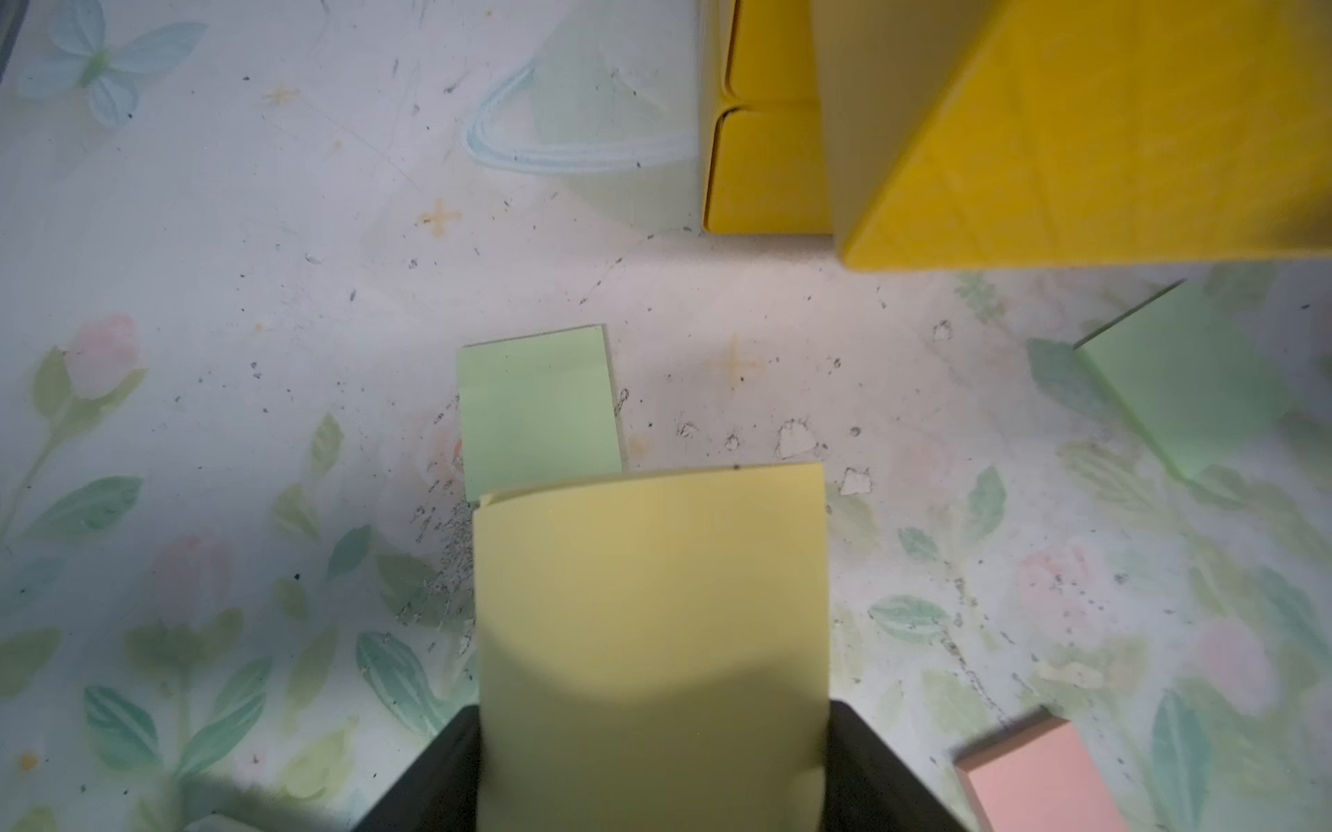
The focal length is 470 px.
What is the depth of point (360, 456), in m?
0.234
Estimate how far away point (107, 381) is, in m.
0.241
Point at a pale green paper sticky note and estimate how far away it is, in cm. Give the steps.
Pixel: (534, 385)
Opposite edges: (461, 425), (613, 400)
Apparent size = √((613 - 461)² + (425 - 400)²) = 154 px
Physical size ≈ 7.7 cm
Depth = focal length · physical size / apparent size = 470 · 7.7 / 154 = 23.5 cm
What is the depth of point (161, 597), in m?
0.219
